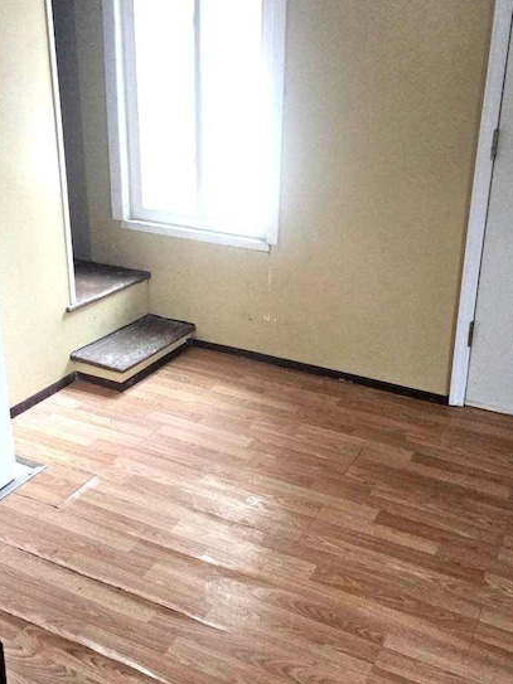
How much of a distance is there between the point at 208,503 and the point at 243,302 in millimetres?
1196

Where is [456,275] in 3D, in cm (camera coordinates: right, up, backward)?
(85, 28, -267)

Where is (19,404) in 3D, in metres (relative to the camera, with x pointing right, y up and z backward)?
(-0.99, -0.26, -2.83)

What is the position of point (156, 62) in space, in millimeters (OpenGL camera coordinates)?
(-472, 1333, -3007)

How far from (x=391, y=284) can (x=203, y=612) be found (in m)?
1.57

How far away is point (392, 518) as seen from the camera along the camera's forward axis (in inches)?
86.9

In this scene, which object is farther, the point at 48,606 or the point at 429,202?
the point at 429,202

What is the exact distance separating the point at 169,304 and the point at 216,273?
351 mm

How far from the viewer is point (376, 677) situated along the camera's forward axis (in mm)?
1674

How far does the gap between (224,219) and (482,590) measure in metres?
2.00

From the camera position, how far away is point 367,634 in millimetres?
1788

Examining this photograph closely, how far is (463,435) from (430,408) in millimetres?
236

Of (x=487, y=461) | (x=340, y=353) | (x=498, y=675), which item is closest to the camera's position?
(x=498, y=675)

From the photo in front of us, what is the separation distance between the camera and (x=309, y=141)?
275cm

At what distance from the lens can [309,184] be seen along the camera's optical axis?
2826 millimetres

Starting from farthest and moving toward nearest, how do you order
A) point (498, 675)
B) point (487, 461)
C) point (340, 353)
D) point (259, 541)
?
1. point (340, 353)
2. point (487, 461)
3. point (259, 541)
4. point (498, 675)

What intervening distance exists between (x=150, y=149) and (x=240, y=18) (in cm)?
79

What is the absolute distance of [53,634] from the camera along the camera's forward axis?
1.80 metres

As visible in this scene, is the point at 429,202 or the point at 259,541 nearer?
the point at 259,541

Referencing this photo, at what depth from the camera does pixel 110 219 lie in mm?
3397

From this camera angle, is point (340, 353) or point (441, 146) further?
point (340, 353)

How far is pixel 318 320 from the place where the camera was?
3.05 m

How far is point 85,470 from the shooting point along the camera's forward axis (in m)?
2.47
